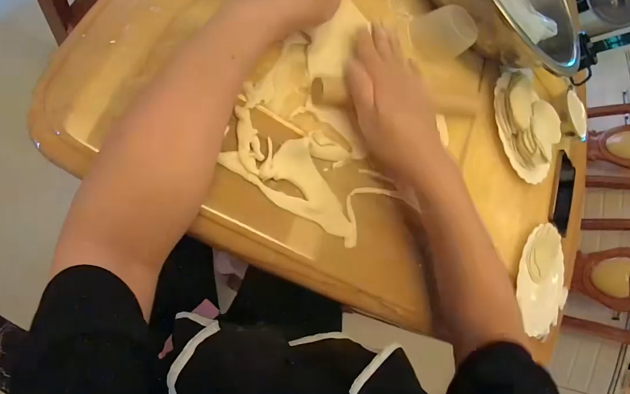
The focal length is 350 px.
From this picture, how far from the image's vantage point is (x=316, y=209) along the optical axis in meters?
0.32

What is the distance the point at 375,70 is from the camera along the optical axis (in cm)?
31.5

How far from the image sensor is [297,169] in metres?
0.30

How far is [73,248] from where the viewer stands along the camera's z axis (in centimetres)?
18.4

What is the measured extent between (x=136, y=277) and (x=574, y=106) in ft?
2.42

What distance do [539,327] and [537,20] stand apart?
48.0 centimetres

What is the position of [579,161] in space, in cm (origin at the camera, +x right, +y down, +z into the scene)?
(57.0, -8.6, 59.9)

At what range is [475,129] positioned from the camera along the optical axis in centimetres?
43.2

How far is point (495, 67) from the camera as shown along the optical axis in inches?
18.43

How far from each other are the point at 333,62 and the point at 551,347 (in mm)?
679

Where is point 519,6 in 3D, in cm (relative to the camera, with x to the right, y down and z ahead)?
(24.5, -23.8, 32.8)

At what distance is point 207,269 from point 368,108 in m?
0.43

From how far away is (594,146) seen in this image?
4.026 ft

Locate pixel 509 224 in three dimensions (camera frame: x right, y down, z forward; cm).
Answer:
(28.8, 3.7, 46.4)

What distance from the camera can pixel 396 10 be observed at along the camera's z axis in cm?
39.4

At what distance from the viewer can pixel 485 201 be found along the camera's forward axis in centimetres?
44.0
